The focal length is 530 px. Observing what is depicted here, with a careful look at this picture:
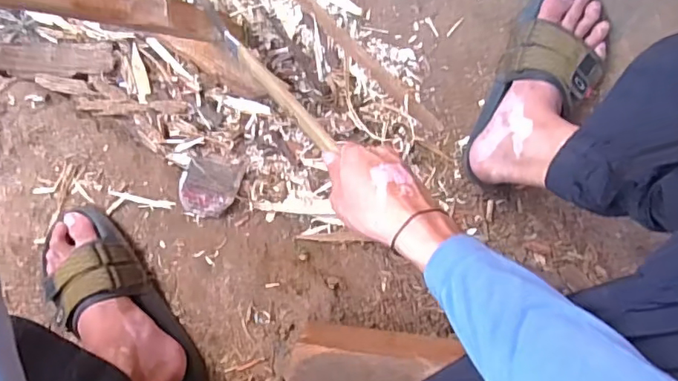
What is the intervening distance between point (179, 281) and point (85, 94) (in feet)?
0.930

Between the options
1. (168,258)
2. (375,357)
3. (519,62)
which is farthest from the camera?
(168,258)

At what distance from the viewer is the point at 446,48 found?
2.233 ft

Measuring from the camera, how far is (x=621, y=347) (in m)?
0.350

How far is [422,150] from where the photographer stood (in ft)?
2.401

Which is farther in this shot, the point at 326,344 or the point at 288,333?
the point at 288,333

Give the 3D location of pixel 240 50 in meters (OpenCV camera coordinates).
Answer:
(-0.112, -0.159, 0.587)

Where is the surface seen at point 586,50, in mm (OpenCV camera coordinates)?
(288, -164, 609)

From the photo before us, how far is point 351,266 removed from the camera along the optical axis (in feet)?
2.335

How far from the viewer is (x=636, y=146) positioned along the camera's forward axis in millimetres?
461

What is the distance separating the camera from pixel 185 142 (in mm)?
705

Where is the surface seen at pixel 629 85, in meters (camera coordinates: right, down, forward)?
(0.276, -0.100, 0.500)

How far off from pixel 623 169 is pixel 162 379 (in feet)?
1.675

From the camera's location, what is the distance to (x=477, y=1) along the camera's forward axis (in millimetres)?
642

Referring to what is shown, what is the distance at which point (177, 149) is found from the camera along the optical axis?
0.705m

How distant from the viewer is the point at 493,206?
73.1 cm

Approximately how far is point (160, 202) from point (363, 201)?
345 mm

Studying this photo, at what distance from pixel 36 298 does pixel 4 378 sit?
0.423 metres

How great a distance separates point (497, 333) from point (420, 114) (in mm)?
407

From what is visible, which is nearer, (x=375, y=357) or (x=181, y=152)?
(x=375, y=357)

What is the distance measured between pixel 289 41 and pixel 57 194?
0.360 metres

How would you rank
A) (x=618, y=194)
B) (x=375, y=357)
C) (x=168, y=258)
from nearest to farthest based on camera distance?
(x=618, y=194) < (x=375, y=357) < (x=168, y=258)

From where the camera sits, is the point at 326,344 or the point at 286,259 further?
the point at 286,259
